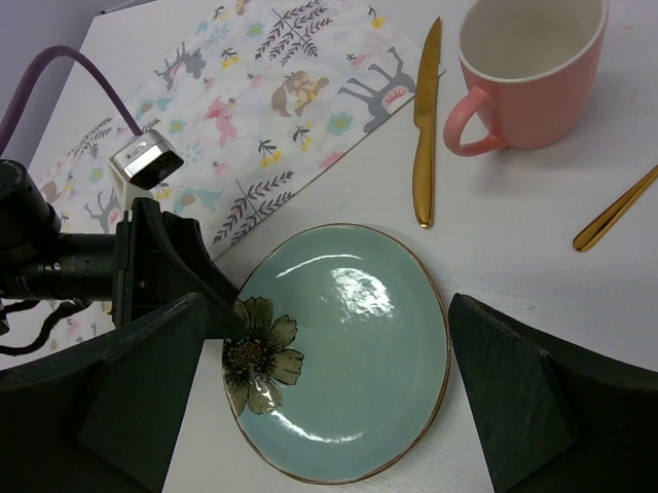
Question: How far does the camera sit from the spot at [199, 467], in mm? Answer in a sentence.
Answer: The spot at [199, 467] is at a depth of 356 mm.

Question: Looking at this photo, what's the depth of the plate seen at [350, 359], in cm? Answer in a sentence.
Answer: The z-distance from the camera to the plate seen at [350, 359] is 32.6 cm.

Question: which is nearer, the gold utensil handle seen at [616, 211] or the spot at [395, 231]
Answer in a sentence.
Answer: Out of the gold utensil handle seen at [616, 211] and the spot at [395, 231], closest to the camera is the gold utensil handle seen at [616, 211].

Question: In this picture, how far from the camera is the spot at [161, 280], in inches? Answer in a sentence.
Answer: In camera coordinates, the spot at [161, 280] has a depth of 11.6 in.

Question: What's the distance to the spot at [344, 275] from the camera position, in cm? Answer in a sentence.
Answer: The camera sees the spot at [344, 275] at a depth of 35.1 cm.

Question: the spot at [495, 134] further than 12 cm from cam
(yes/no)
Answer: yes

